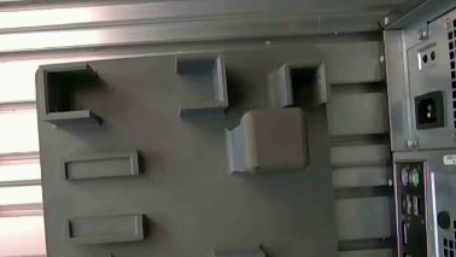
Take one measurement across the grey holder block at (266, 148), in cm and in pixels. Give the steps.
True size ≈ 2.8 cm
Edge pixels: (265, 109), (268, 170)
Size in pixels = sqrt((268 - 265)^2 + (170 - 109)^2) = 61 px
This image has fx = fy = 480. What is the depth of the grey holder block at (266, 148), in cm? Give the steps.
Distance = focal length * true size / size in pixels = 480 * 2.8 / 61 = 22.0 cm
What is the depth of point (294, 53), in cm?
36.1
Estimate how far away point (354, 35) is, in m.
0.367
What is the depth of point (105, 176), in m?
0.352
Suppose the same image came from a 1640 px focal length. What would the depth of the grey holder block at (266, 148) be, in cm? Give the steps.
Distance = focal length * true size / size in pixels = 1640 * 2.8 / 61 = 75.3 cm
